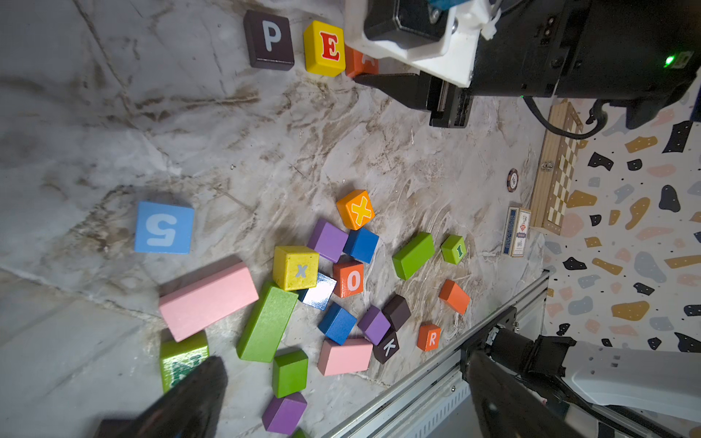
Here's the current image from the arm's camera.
1. What distance separates pixel column 156, row 330 from the camera? [cm] Just the number.
17.8
2. What is the depth value of pixel column 66, row 304? [cm] Just the number.
15.0
3. Of pixel column 375, row 221 and pixel column 156, row 310, which one is farther from the camera?
pixel column 375, row 221
4. How far back from the lens is pixel column 515, row 83? [cm] Just the number.
15.4
5. what is distance of pixel column 420, row 38 to the camera
[cm] Just the number.
11.1
6. how far away is pixel column 309, row 163 from the camera in this shot
[cm] Just the number.
22.6
